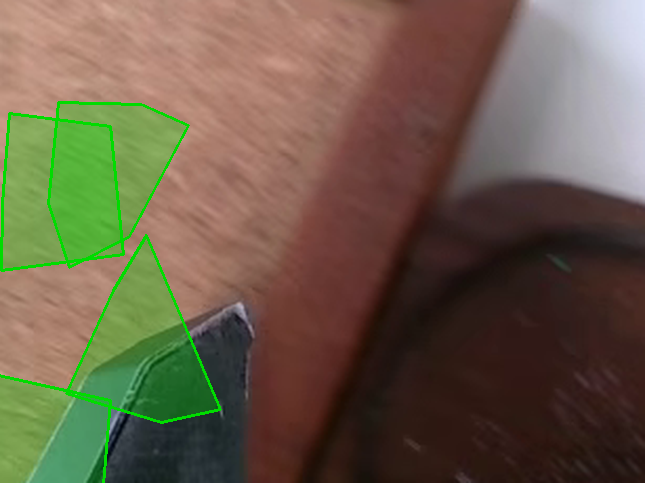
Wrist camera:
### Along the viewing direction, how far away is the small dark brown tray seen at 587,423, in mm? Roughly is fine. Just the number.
130

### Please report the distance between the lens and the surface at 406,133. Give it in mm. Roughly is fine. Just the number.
149

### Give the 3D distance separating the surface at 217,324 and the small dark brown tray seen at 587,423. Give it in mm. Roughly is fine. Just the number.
67

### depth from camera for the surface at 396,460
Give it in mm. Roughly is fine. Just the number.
130

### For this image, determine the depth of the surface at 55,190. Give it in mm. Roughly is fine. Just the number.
157

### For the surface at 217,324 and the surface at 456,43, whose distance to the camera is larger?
surface at 456,43

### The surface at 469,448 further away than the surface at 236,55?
no

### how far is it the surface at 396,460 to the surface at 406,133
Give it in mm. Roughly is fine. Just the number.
58

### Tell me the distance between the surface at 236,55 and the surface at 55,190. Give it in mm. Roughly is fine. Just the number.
42

